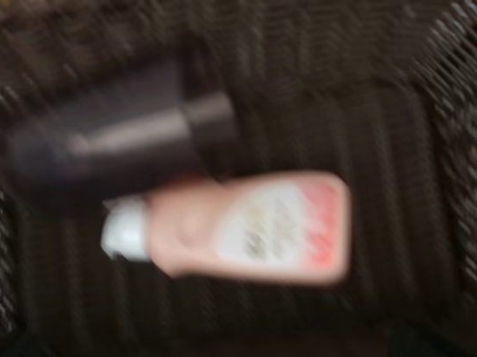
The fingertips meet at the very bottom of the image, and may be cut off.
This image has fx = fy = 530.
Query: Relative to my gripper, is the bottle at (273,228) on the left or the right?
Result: Right.
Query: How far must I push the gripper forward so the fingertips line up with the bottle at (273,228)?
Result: 11.3 cm.
